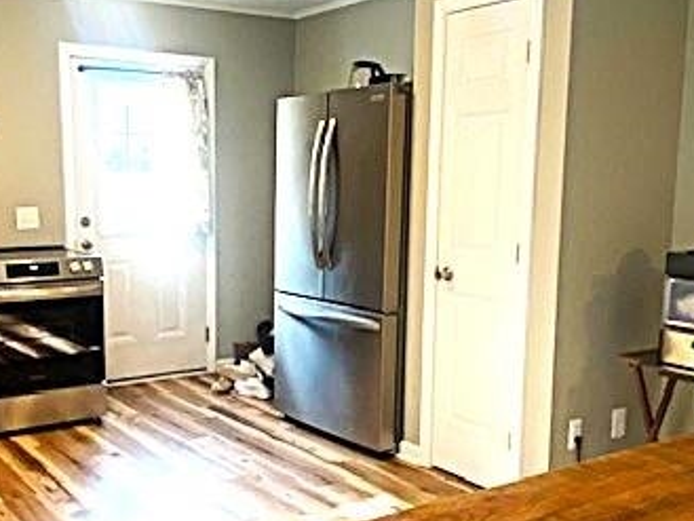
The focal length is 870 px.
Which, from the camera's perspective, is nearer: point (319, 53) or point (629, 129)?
point (629, 129)

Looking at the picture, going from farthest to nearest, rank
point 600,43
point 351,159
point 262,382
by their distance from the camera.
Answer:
point 262,382 → point 351,159 → point 600,43

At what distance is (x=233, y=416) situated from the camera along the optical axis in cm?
482

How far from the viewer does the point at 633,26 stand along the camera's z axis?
3522 millimetres

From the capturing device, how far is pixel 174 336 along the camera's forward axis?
5672 mm

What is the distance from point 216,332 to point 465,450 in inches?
98.3

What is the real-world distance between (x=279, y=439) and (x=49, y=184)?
2.05 metres

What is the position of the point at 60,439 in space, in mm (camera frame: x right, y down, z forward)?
(-1465, 915, 4274)

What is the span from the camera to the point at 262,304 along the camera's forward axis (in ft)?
19.9

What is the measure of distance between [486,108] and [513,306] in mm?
816

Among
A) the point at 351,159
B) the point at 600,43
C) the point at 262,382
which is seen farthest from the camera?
the point at 262,382

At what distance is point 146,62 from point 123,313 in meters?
1.58

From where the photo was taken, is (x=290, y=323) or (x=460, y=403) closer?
(x=460, y=403)

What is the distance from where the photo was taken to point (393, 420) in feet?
13.5

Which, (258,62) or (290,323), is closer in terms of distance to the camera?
(290,323)

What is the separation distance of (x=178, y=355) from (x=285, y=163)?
1.83m

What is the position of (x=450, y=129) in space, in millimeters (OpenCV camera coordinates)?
(432, -555, 3821)

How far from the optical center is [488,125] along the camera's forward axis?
12.0 ft

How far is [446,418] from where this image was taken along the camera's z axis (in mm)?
3918

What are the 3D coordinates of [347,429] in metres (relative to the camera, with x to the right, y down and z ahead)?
(0.00, 0.83, 4.27)

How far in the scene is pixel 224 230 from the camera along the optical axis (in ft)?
19.1

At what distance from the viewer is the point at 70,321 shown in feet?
14.6

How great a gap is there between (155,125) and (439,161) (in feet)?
7.65
